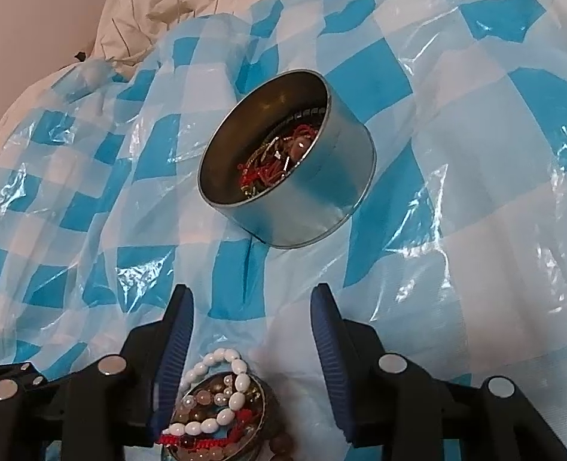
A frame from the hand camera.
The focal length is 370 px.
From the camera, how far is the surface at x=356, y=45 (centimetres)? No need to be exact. Close to 24 centimetres.
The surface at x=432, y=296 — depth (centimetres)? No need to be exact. 13 centimetres.
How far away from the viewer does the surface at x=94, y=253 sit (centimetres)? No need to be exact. I'd say 36 centimetres.
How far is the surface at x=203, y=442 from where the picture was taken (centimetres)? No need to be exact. Depth: 16 centimetres.
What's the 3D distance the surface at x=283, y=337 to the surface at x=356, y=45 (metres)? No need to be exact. The distance is about 0.20 metres.
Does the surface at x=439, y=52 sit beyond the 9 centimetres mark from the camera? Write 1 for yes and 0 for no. 1
